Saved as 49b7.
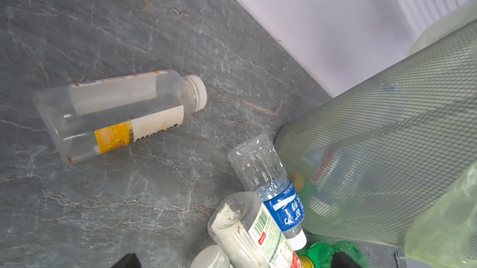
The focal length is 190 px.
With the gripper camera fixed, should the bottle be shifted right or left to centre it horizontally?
right
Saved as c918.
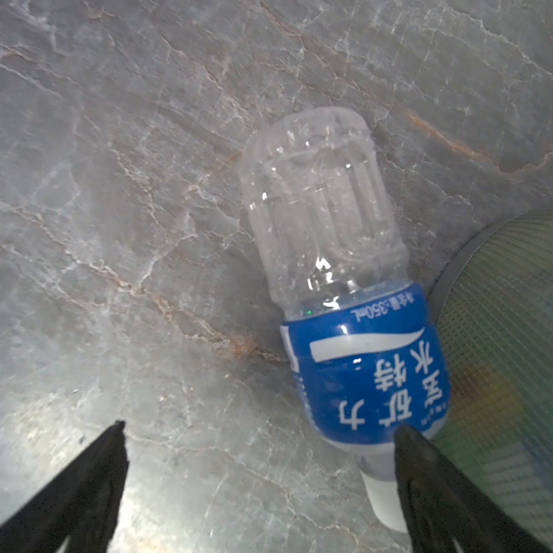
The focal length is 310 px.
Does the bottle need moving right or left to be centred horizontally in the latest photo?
left
